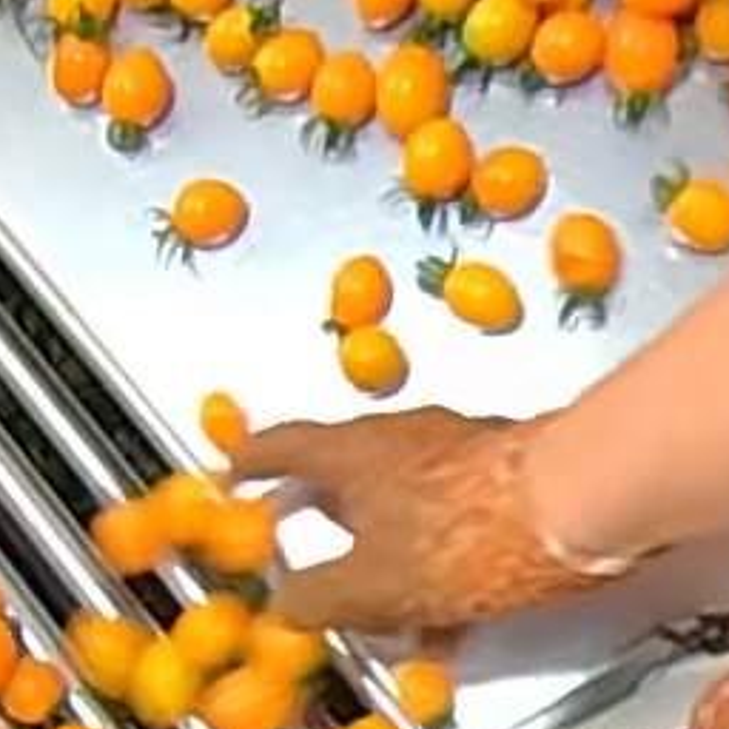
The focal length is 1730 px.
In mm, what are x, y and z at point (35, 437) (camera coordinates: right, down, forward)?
(-132, 29, 687)

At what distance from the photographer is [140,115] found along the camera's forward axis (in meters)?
0.649

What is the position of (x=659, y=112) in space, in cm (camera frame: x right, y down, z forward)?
(10.6, -9.1, 63.8)

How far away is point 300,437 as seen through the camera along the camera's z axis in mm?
536

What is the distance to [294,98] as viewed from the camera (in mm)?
652

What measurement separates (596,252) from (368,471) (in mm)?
150

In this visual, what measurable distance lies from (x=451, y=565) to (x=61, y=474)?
261mm

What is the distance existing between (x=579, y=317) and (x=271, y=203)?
0.127 meters

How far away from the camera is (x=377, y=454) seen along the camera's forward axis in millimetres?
507

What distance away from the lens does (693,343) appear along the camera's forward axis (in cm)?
39.6

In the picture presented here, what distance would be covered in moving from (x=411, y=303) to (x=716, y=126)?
0.128m

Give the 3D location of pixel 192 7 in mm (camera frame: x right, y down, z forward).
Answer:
(-66, -137, 656)

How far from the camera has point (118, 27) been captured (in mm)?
670

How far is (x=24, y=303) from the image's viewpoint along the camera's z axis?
0.699 metres

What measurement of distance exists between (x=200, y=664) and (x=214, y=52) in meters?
0.228

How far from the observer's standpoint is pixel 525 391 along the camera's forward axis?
64.5 cm

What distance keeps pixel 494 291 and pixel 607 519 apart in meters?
0.193

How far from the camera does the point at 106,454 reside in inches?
27.07
